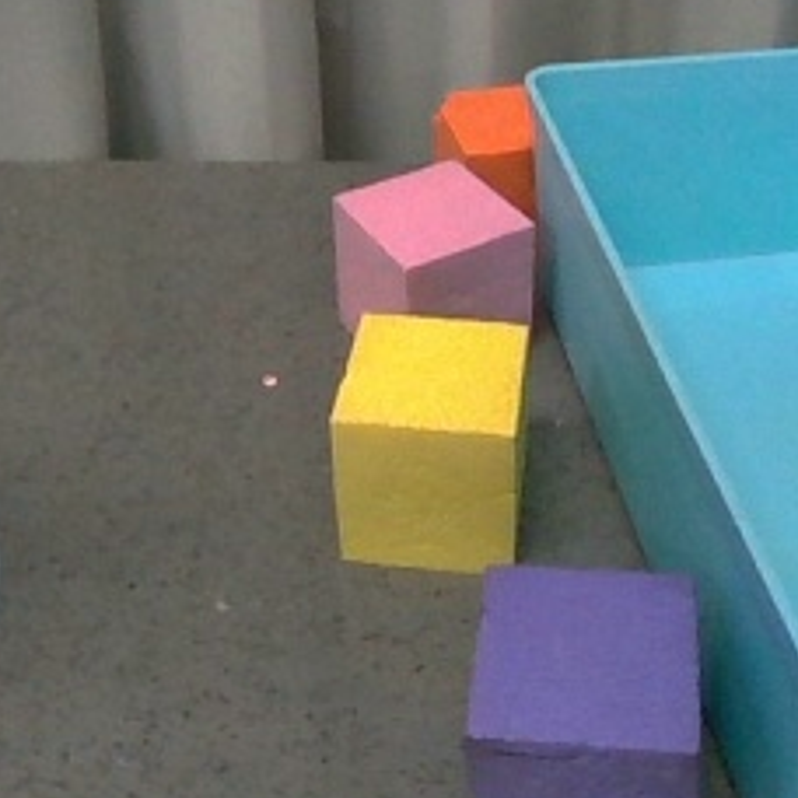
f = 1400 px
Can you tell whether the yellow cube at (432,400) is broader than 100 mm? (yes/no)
no
